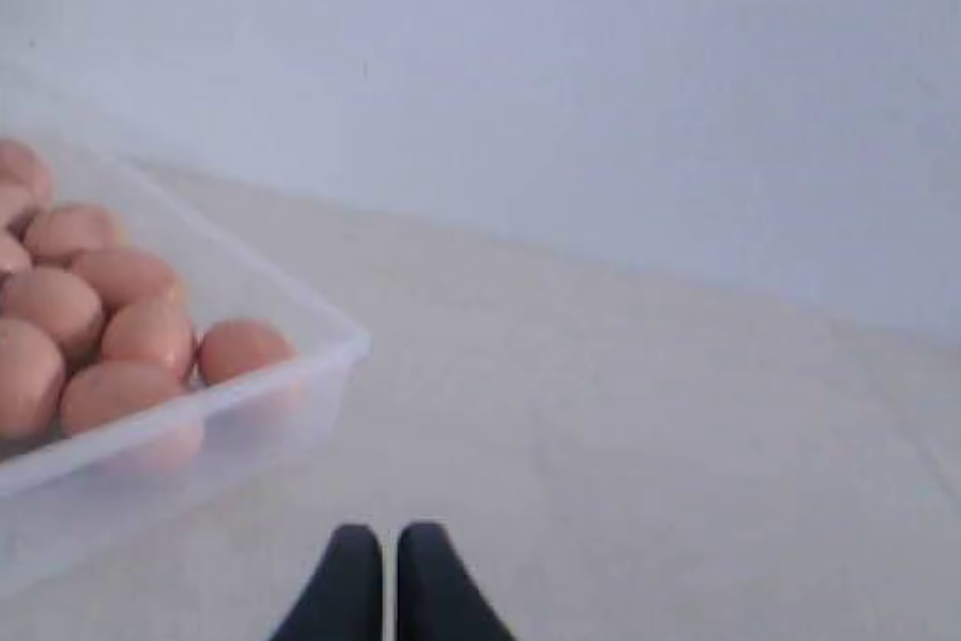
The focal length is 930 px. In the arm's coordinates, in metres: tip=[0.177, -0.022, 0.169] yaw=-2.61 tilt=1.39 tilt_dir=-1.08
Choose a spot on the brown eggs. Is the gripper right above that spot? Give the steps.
Brown eggs: at (10, 370)
Going straight down, the gripper lands: below the image
Offset right in the image ~ -0.124 m
Offset up in the image ~ 0.226 m
Image right, in the arm's axes = (cos(yaw), sin(yaw)) = (cos(-2.61), sin(-2.61)) = (-0.862, -0.507)
Image up, in the arm's axes = (-sin(yaw), cos(yaw)) = (0.507, -0.862)
Move = offset right * image right + offset up * image up = -0.124 * (-0.862, -0.507) + 0.226 * (0.507, -0.862) = (0.221, -0.132) m
New position = tip + move = (0.177, -0.022) + (0.221, -0.132) = (0.398, -0.154) m
Length of the move = sqrt(0.221**2 + (-0.132)**2) = 0.257 m
Lined up (within 0.02 m)? 0.257 >= 0.02, so no
